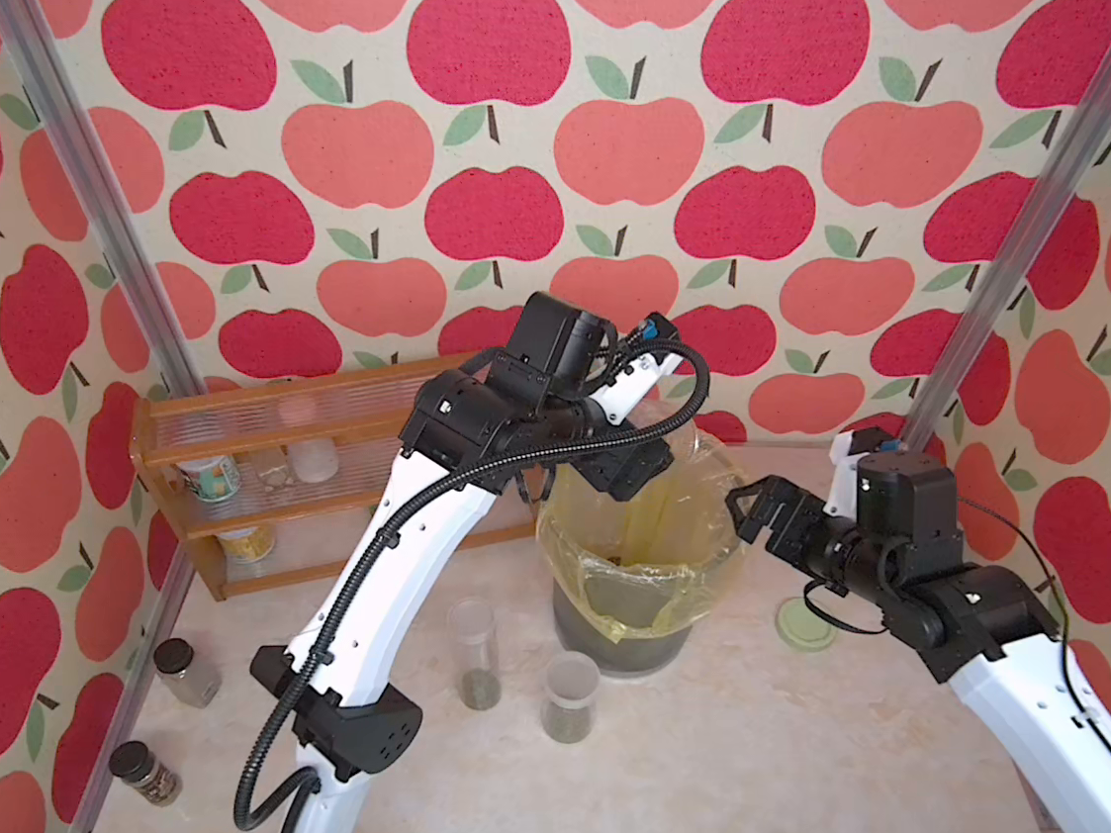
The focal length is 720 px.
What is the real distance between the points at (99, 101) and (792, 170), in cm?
84.8
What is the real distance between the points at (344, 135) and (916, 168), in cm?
71.9
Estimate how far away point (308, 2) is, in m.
0.790
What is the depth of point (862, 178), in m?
0.934
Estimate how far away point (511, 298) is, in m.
1.058
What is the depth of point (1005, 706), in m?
0.473
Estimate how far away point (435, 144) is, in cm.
90.1
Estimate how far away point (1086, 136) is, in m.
0.849
